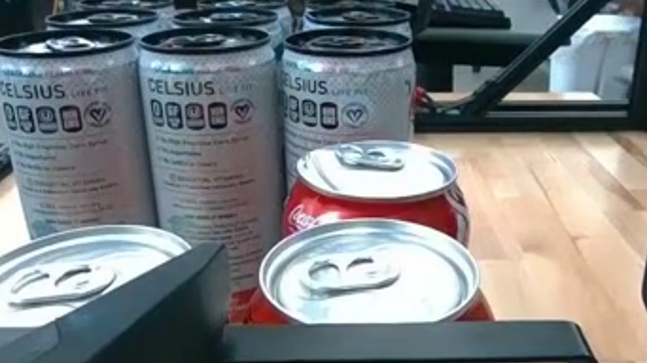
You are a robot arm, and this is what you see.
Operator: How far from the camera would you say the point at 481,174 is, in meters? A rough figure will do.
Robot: Approx. 0.62m.
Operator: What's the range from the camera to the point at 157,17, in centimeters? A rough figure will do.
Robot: Approx. 32cm.
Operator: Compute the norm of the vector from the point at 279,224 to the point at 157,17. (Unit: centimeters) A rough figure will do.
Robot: Approx. 12cm.
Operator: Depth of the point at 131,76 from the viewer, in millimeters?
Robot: Approx. 259mm.
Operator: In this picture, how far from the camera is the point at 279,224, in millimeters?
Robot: Approx. 289mm.
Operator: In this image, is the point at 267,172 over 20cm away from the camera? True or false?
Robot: True.
